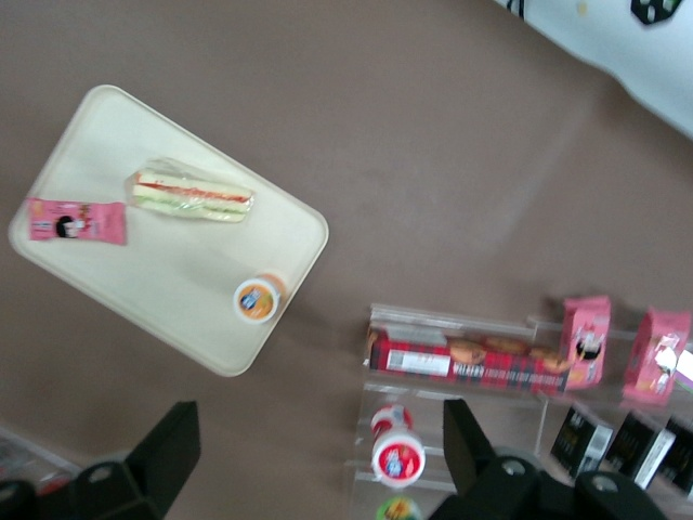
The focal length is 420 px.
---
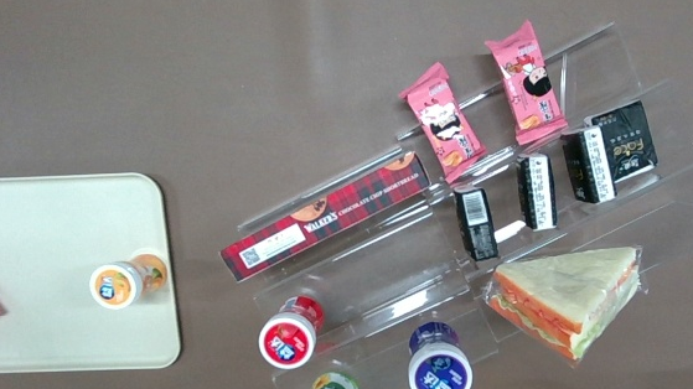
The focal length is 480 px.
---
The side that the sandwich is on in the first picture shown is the left.
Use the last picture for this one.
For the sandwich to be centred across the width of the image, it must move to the left.
